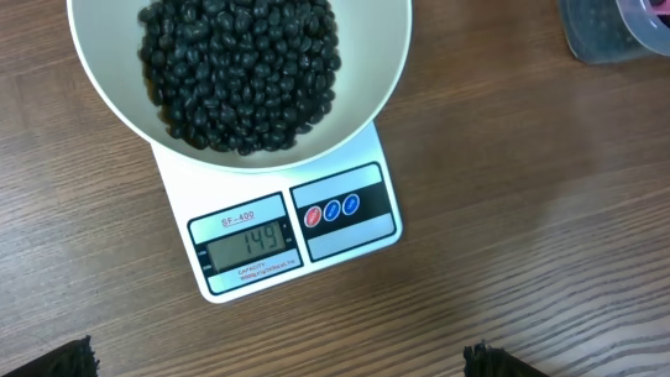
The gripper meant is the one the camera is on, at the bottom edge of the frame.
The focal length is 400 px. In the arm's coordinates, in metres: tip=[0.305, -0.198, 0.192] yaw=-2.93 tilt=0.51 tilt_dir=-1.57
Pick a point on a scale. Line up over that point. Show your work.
Scale: at (382, 167)
Going straight down, the gripper lands at: (259, 281)
Gap right in the picture ≈ 0.087 m
Gap up in the picture ≈ 0.083 m
Picture right, in the arm's axes = (cos(yaw), sin(yaw)) = (cos(-2.93), sin(-2.93)) = (-0.978, -0.210)
Picture up, in the arm's axes = (-sin(yaw), cos(yaw)) = (0.210, -0.978)
Move = gap right × picture right + gap up × picture up = 0.087 × (-0.978, -0.210) + 0.083 × (0.210, -0.978) = (-0.068, -0.099) m
New position = tip + move = (0.305, -0.198) + (-0.068, -0.099) = (0.237, -0.297) m
Length of the move = √((-0.068)² + (-0.099)²) = 0.120 m
Lined up already (within 0.02 m)? 0.120 ≥ 0.02, so no
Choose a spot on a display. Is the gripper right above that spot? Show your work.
Display: at (254, 241)
Going straight down, the gripper lands at: (259, 281)
Gap right in the picture ≈ -0.004 m
Gap up in the picture ≈ 0.028 m
Picture right, in the arm's axes = (cos(yaw), sin(yaw)) = (cos(-2.93), sin(-2.93)) = (-0.978, -0.210)
Picture up, in the arm's axes = (-sin(yaw), cos(yaw)) = (0.210, -0.978)
Move = gap right × picture right + gap up × picture up = -0.004 × (-0.978, -0.210) + 0.028 × (0.210, -0.978) = (0.010, -0.027) m
New position = tip + move = (0.305, -0.198) + (0.010, -0.027) = (0.315, -0.225) m
Length of the move = √(0.010² + (-0.027)²) = 0.029 m
Lined up (within 0.02 m)? 0.029 ≥ 0.02, so no
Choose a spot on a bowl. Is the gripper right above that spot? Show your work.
Bowl: at (108, 62)
Going straight down, the gripper lands at: (259, 281)
Gap right in the picture ≈ -0.082 m
Gap up in the picture ≈ 0.121 m
Picture right, in the arm's axes = (cos(yaw), sin(yaw)) = (cos(-2.93), sin(-2.93)) = (-0.978, -0.210)
Picture up, in the arm's axes = (-sin(yaw), cos(yaw)) = (0.210, -0.978)
Move = gap right × picture right + gap up × picture up = -0.082 × (-0.978, -0.210) + 0.121 × (0.210, -0.978) = (0.106, -0.101) m
New position = tip + move = (0.305, -0.198) + (0.106, -0.101) = (0.411, -0.299) m
Length of the move = √(0.106² + (-0.101)²) = 0.146 m
Lined up (within 0.02 m)? 0.146 ≥ 0.02, so no
